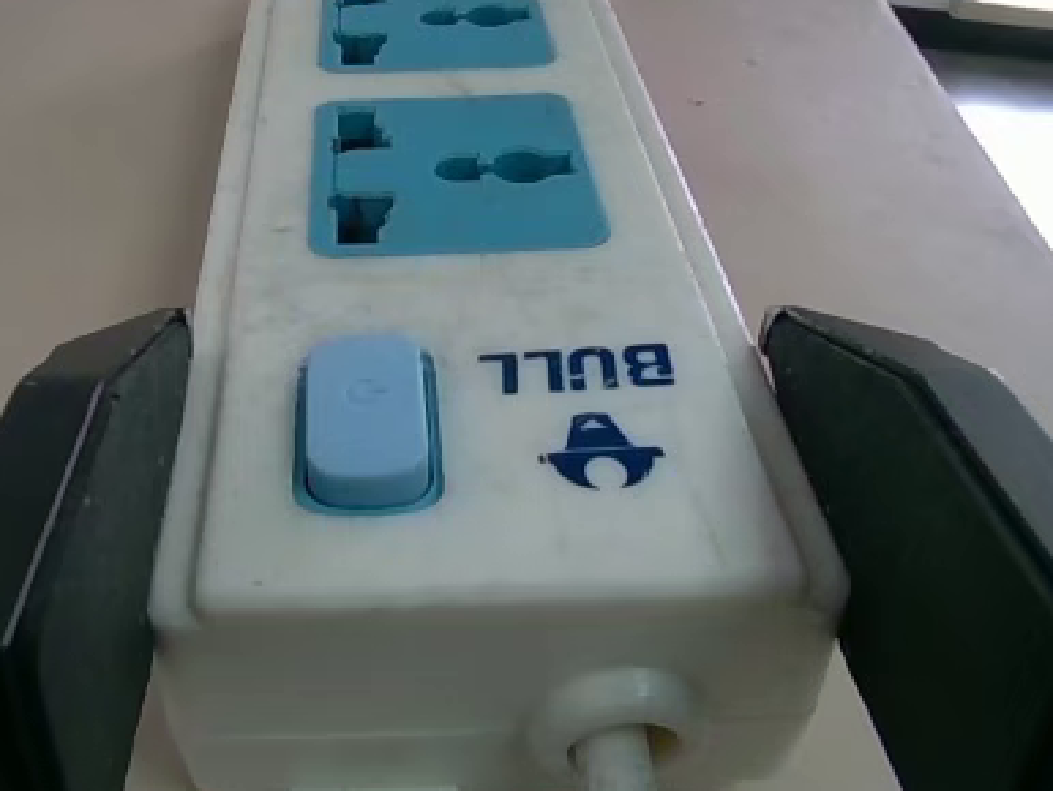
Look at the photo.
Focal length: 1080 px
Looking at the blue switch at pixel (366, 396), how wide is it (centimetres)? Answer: around 1.2 cm
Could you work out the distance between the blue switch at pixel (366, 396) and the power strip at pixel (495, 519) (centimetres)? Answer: around 1.6 cm
